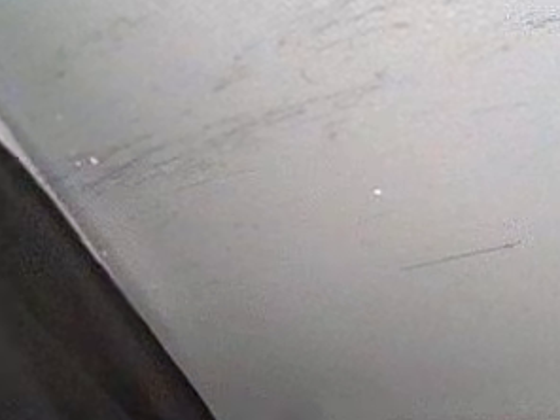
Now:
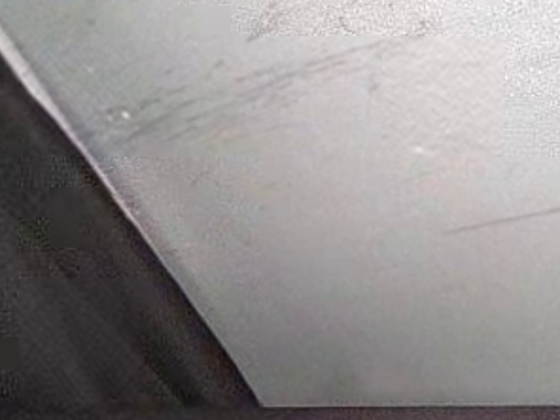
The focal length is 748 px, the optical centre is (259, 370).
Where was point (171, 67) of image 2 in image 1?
[139, 114]
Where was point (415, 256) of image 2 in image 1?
[376, 291]
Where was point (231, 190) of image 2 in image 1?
[198, 230]
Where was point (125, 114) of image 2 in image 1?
[93, 160]
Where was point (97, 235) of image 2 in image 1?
[66, 276]
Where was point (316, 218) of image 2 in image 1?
[281, 256]
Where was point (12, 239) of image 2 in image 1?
out of view
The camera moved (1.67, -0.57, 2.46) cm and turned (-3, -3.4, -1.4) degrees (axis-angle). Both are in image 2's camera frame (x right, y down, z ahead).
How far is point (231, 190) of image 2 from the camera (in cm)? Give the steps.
Match in image 1: (198, 230)
Lens distortion: small
Without the rotation = (198, 230) rotated by (3, 3.4, 1.4) degrees = (246, 189)
Shift in x = 246 - 231 = 15 px
Pixels from centre = 246 - 259 = -13 px
Depth = (focal length * move right - pixels from centre * move ahead) / shift = (748 * 1.67 - (-13) * 2.46) / 15 = (1249.16 - (-31.98)) / 15 = 1281.14 / 15 = 85.4 cm
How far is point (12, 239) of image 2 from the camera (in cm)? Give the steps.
Match in image 1: out of view, so can't triangulate
Depth ≈ 91.5 cm
